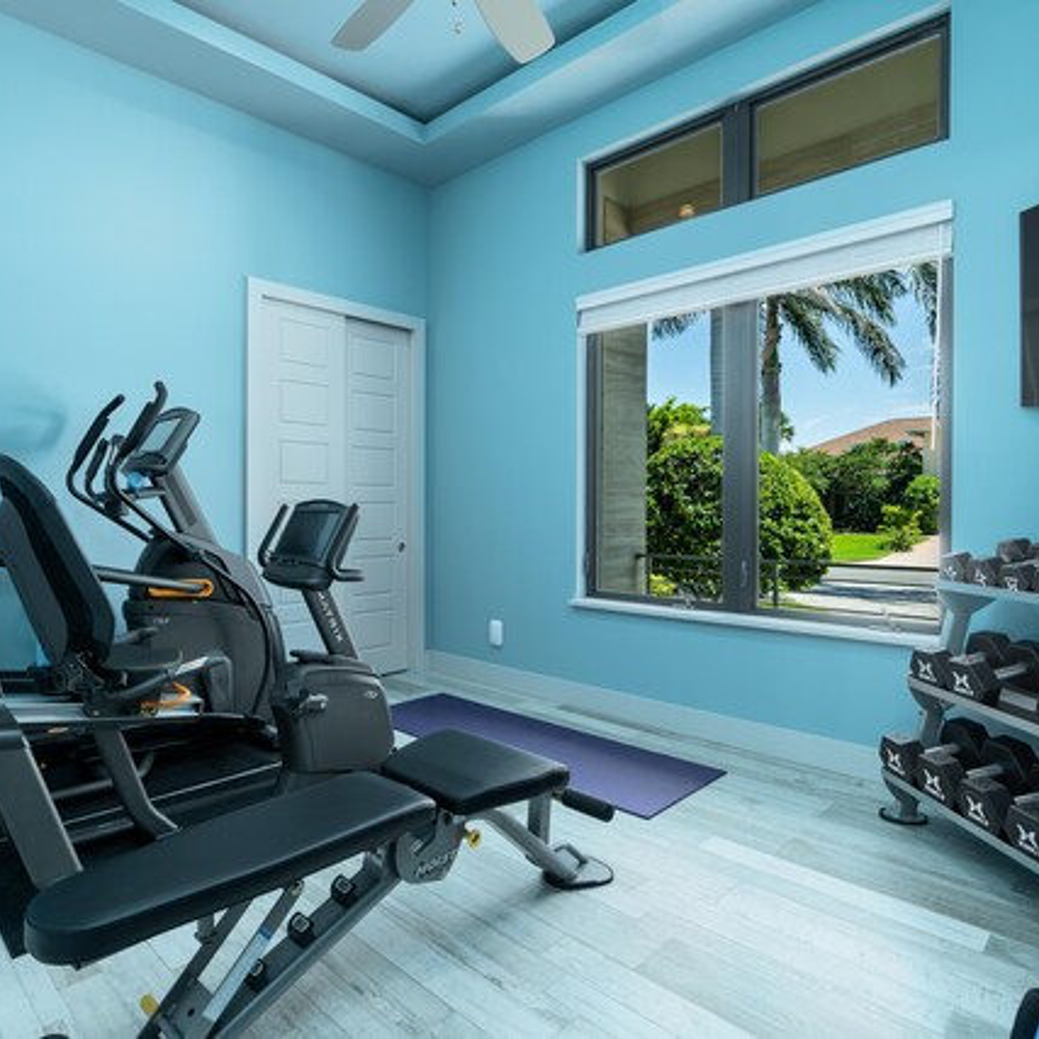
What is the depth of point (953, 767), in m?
2.338
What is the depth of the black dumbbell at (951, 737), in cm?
243.6
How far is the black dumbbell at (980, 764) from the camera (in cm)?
225.0
